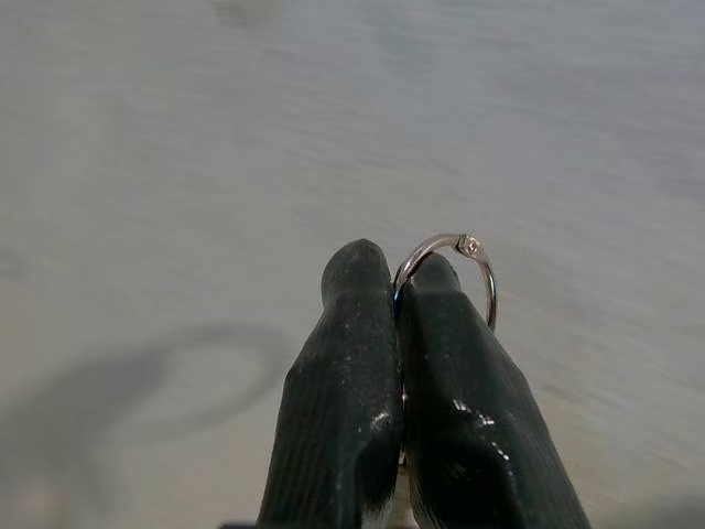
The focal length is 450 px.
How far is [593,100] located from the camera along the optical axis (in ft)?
0.367

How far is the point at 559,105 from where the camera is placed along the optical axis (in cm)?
11.5

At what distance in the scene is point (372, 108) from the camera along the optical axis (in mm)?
138

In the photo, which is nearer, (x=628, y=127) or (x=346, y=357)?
(x=346, y=357)

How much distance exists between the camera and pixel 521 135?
0.396 feet

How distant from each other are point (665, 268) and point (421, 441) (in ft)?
0.294

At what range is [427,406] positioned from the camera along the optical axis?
0.061 m

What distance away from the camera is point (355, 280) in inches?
3.10

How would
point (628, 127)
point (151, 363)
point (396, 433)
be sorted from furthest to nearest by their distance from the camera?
point (151, 363) > point (628, 127) > point (396, 433)

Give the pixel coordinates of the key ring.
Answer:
(443, 240)

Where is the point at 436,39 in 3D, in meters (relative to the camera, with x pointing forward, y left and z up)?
(0.126, -0.024, 0.062)

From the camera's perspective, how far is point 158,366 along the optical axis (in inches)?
7.74

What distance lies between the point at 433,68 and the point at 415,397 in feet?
0.327

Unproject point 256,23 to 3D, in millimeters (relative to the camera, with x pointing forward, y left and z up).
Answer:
(150, 32, 79)

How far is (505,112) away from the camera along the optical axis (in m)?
0.122

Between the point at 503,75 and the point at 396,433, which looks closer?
the point at 396,433

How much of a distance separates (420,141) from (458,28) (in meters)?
0.032
